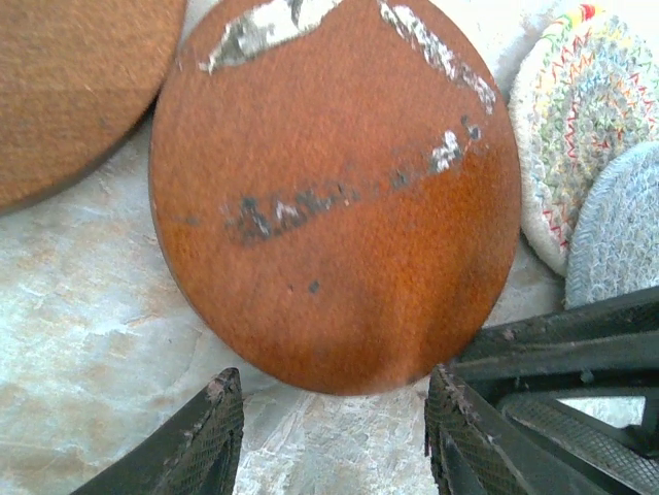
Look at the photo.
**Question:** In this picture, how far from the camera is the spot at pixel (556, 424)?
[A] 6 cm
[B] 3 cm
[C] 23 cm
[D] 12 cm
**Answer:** D

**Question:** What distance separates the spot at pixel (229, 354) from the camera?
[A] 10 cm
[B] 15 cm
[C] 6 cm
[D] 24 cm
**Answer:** A

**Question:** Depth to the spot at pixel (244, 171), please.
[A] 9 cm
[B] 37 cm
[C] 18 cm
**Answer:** A

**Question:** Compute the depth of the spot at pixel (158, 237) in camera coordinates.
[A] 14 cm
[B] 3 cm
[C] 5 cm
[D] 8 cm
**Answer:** D

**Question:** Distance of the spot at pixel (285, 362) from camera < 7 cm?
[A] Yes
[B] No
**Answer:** B

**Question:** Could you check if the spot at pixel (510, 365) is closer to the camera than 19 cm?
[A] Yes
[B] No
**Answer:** A

